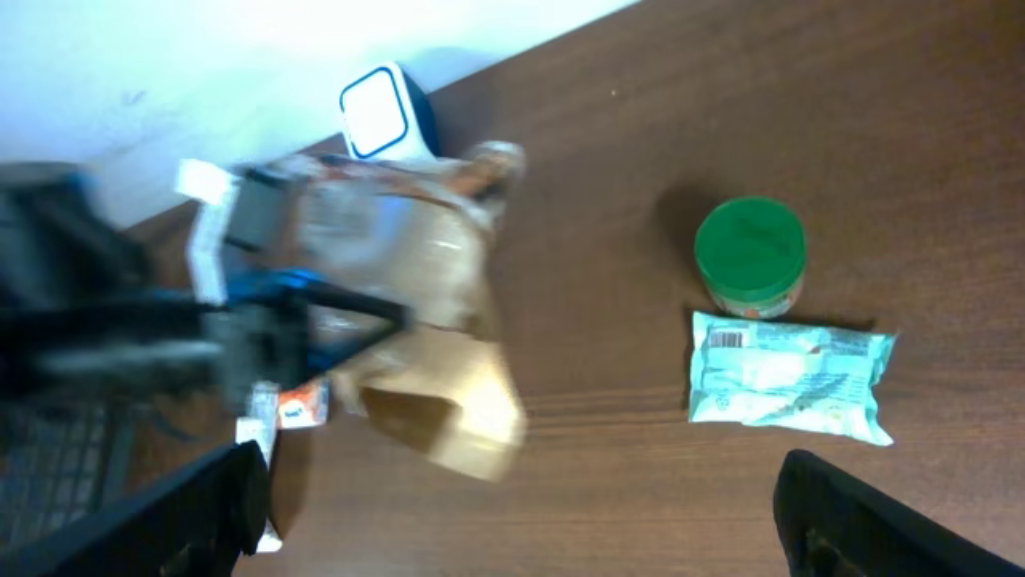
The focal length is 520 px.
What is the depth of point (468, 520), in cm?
45.5
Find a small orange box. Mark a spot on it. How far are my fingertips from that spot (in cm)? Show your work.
Where the fingertips would meet: at (506, 478), depth: about 9.5 cm
Small orange box: at (300, 406), depth: about 54.7 cm
Forward = object depth - fingertip depth = 54.7 - 9.5 = 45.2 cm
Right of the fingertips: about -21.9 cm
Down from the fingertips: about 9.1 cm
Straight-line distance = sqrt(forward^2 + right^2 + down^2) = sqrt(45.2^2 + (-21.9)^2 + 9.1^2) = 51.0 cm
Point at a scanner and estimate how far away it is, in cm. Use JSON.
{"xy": [380, 111], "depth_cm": 55.7}
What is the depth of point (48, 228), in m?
0.247
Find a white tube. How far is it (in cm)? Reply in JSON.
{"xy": [268, 412], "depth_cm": 55.8}
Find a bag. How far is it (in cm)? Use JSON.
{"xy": [428, 313], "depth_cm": 33.3}
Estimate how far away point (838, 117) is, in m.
0.412
